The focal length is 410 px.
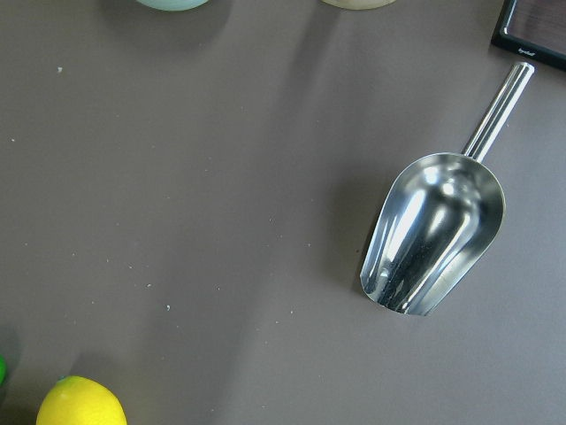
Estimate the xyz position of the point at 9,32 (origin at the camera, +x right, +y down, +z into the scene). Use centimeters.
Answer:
(-27.7, -18.0, 40.9)

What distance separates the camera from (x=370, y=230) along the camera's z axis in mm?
385

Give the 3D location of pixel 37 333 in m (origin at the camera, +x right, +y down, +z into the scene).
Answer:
(-0.226, 0.112, 0.374)

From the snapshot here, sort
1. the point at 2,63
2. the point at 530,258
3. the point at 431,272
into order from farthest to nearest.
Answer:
1. the point at 2,63
2. the point at 530,258
3. the point at 431,272

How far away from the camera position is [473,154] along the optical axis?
1.136ft

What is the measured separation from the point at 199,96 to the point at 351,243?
205 millimetres

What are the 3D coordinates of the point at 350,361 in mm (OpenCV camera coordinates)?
(60, 136, 371)

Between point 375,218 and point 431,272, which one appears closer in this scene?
point 431,272

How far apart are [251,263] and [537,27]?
360mm

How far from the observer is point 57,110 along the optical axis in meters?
0.399

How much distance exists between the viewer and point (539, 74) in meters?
0.402

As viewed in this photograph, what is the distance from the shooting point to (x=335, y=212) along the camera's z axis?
38.7 centimetres

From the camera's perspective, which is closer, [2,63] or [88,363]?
[88,363]

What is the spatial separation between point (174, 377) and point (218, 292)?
0.085m

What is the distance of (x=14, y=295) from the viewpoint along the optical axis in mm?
378

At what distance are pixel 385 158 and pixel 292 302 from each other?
163mm

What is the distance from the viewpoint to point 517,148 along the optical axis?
393 millimetres

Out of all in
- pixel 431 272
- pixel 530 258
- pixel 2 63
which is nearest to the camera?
pixel 431 272

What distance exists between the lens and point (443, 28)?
1.340 feet

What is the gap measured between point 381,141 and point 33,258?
1.142 feet

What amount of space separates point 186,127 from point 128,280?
15.4 centimetres

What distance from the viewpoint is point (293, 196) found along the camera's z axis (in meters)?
0.389
